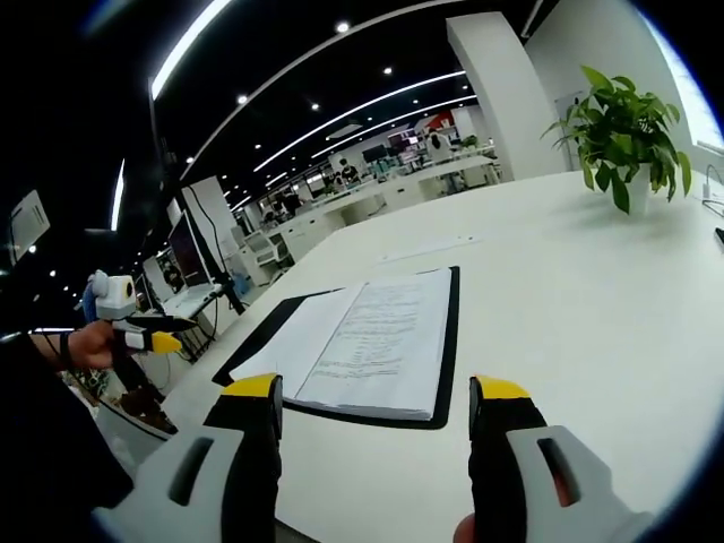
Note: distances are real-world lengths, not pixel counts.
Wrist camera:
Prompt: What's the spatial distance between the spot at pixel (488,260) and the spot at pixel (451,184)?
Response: About 175.6 in apart.

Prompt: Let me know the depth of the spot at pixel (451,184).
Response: That's 168.2 in.

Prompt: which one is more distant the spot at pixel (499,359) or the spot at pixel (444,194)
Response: The spot at pixel (444,194).

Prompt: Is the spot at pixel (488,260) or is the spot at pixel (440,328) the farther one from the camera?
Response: The spot at pixel (488,260), it's more distant.

